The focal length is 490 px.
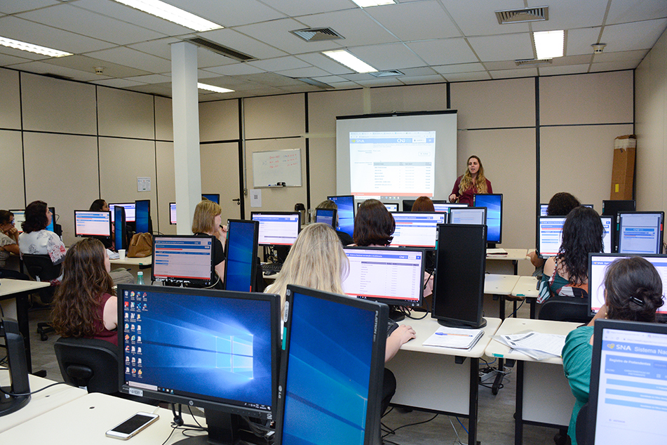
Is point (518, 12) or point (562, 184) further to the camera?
point (562, 184)

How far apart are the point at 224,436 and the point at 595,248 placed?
2436mm

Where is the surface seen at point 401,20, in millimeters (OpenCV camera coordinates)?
(663, -1972, 4766)

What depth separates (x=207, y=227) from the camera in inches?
158

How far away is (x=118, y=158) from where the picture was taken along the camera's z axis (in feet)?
26.6

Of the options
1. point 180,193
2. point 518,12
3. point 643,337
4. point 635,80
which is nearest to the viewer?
point 643,337

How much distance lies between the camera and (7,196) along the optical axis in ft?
21.3

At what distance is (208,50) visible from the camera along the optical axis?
5706 mm

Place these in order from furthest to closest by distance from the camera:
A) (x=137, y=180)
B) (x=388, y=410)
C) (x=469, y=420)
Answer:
(x=137, y=180) > (x=388, y=410) > (x=469, y=420)

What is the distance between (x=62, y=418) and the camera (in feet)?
5.45

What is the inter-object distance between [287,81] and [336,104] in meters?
1.14

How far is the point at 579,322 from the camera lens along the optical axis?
2774mm

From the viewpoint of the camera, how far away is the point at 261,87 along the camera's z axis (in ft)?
27.1

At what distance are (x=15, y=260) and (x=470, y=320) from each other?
5836mm

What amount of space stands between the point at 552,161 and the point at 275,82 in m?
4.48

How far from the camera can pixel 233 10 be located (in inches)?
175

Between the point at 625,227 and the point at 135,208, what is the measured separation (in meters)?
6.11

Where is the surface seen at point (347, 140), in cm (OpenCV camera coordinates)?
(24, -143, 844)

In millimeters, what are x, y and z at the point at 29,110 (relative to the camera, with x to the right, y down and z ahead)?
(-4222, -1551, 6739)

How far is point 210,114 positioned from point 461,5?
638 centimetres

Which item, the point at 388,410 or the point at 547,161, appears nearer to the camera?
the point at 388,410

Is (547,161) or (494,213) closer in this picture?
(494,213)

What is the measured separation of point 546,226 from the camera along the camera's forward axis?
4.17 metres
